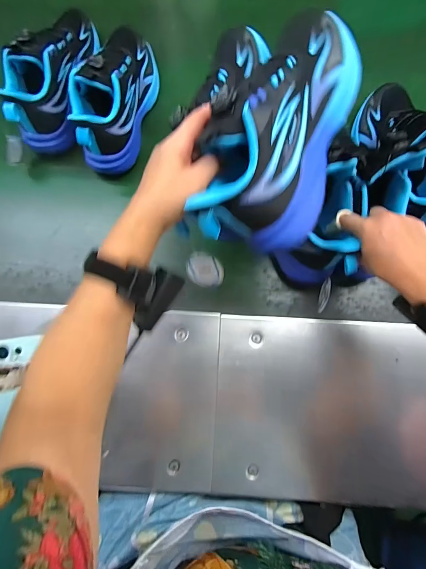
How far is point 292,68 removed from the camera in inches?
10.95

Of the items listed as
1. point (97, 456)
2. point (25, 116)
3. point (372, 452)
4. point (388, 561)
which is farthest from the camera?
point (388, 561)

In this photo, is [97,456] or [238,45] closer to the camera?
[97,456]

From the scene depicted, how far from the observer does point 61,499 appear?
0.623 feet

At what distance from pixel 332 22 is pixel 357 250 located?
0.23 meters

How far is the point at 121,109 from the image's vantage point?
0.45m

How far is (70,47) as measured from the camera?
48.4 centimetres

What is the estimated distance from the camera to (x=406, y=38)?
0.56 m

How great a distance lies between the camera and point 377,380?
1.684 feet

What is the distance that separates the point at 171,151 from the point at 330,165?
182 mm

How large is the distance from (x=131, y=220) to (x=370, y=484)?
553 mm

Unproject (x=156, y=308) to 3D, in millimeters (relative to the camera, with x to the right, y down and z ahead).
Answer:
(-59, 25, 320)

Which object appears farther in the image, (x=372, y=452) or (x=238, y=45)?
(x=372, y=452)

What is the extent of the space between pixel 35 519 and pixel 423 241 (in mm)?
397

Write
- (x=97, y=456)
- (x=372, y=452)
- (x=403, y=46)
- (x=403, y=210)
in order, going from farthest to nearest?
(x=403, y=46) > (x=372, y=452) > (x=403, y=210) > (x=97, y=456)

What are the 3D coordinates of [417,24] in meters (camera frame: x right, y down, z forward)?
(0.376, -0.479, 0.552)

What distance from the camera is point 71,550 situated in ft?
0.57

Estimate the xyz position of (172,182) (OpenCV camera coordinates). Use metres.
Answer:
(-0.036, -0.092, 0.274)

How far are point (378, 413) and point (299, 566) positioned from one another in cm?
36.2

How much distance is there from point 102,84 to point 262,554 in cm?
54.6

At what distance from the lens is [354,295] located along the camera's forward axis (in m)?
0.47

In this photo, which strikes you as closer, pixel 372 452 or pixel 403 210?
pixel 403 210

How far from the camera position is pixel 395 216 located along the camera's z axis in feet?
1.12
